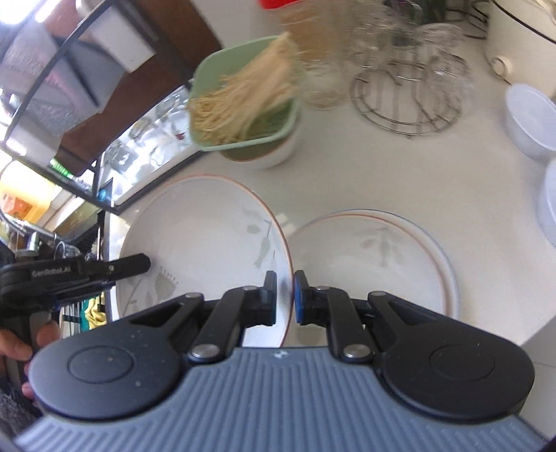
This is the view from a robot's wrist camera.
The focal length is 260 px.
The surface at (359, 72) to the surface at (477, 272), how far? Answer: roughly 32.9 cm
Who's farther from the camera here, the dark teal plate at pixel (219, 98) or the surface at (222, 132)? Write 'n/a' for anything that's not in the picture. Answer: n/a
Tell me how far into the scene the plate at pixel (205, 240) sits, measured from the camera. Write 'n/a' for anything that's not in the picture. Answer: 19.2 cm or so.
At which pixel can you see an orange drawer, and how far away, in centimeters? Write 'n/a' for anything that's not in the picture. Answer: n/a
Give the depth of the surface at (145, 235) relative to the camera. Answer: Close to 20.1 cm.
